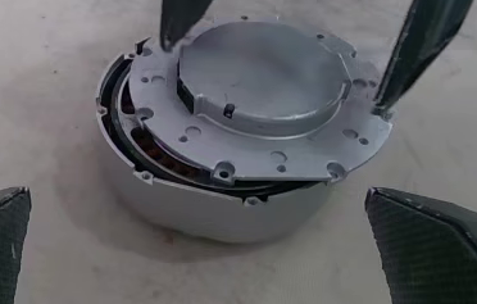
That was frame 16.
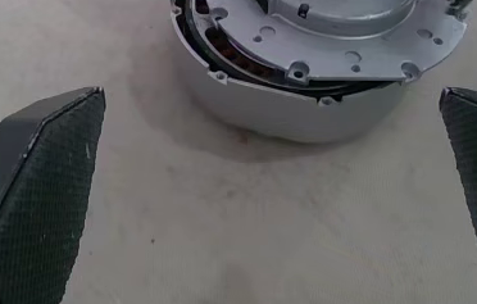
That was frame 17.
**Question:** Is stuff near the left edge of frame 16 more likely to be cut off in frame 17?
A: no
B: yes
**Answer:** A: no

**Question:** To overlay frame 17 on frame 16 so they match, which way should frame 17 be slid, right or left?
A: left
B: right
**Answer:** A: left

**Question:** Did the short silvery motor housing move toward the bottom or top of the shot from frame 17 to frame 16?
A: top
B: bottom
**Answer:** B: bottom

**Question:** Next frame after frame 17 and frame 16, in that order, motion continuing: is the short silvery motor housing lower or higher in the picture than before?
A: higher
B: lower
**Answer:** B: lower

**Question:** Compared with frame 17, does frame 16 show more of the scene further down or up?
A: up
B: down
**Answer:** A: up

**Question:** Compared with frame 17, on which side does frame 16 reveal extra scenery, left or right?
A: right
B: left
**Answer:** A: right

